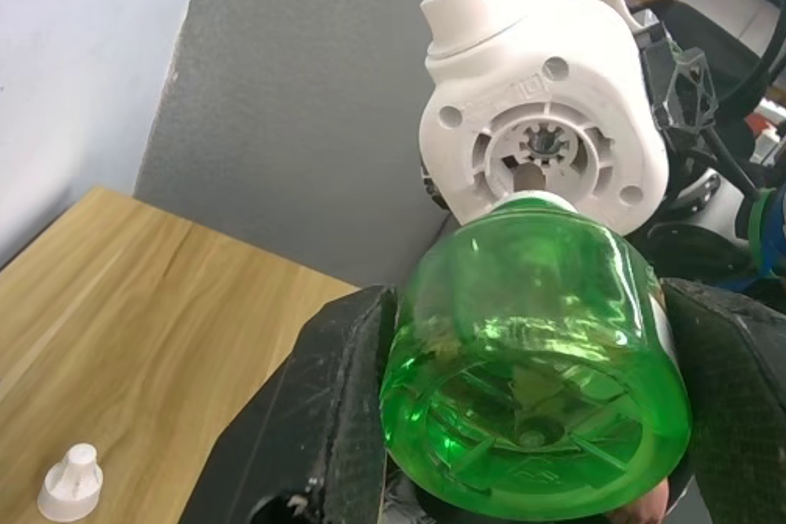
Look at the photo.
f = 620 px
the white cap at [70, 481] real width (cm): 2.6
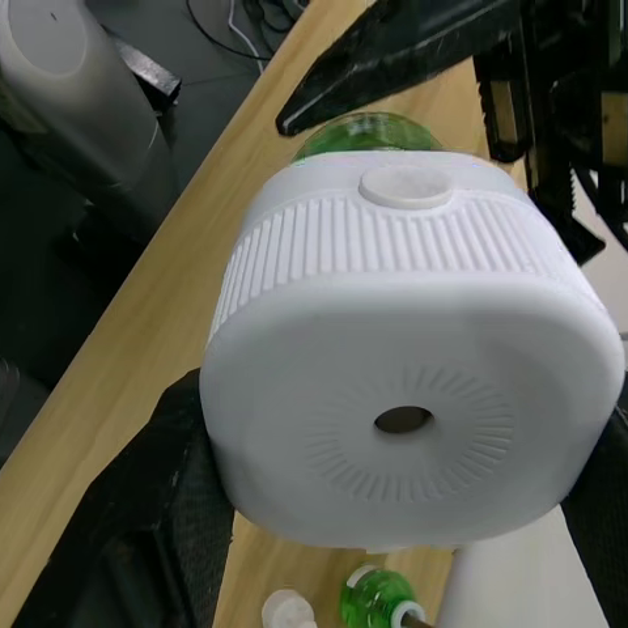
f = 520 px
the white heater at [414, 407] real width (cm): 5.3
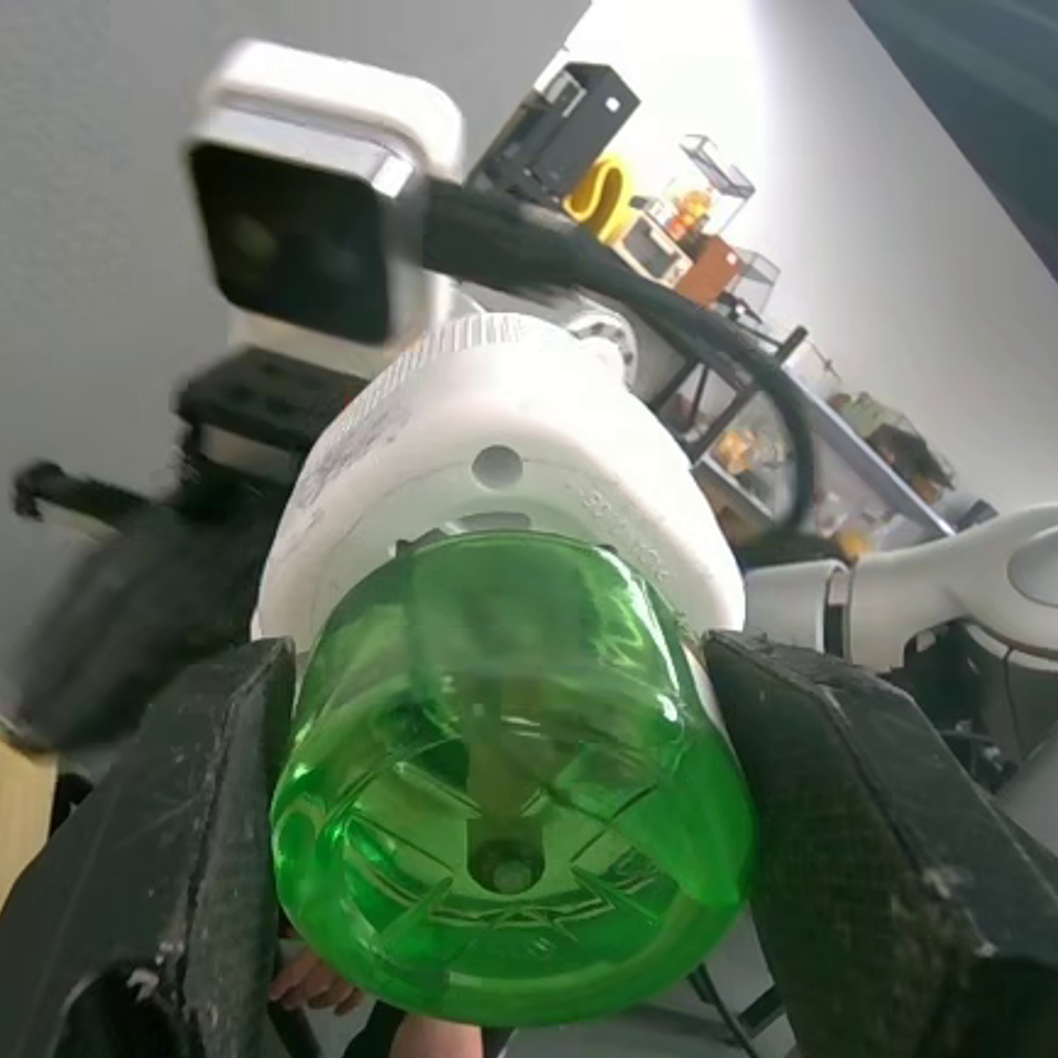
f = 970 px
the green liquid bottle at [497, 783] real width (cm): 4.0
